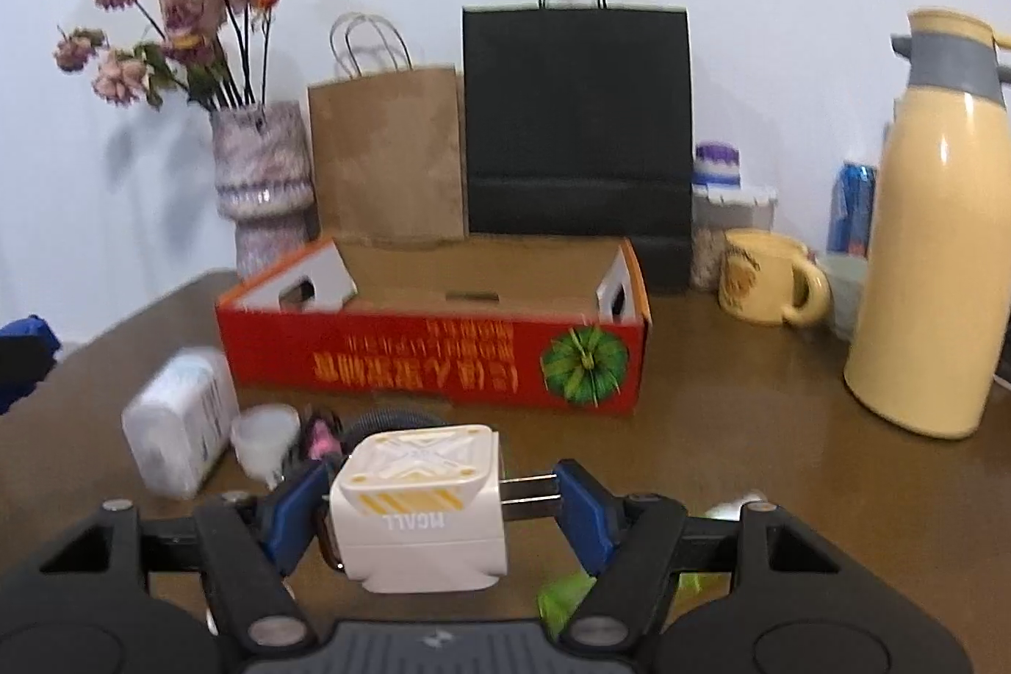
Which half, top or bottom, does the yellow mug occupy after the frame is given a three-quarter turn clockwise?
top
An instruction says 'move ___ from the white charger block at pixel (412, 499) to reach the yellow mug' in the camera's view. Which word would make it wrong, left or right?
left
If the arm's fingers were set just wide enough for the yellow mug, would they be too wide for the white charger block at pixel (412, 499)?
yes
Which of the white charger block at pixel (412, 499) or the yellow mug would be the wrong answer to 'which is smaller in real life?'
the yellow mug
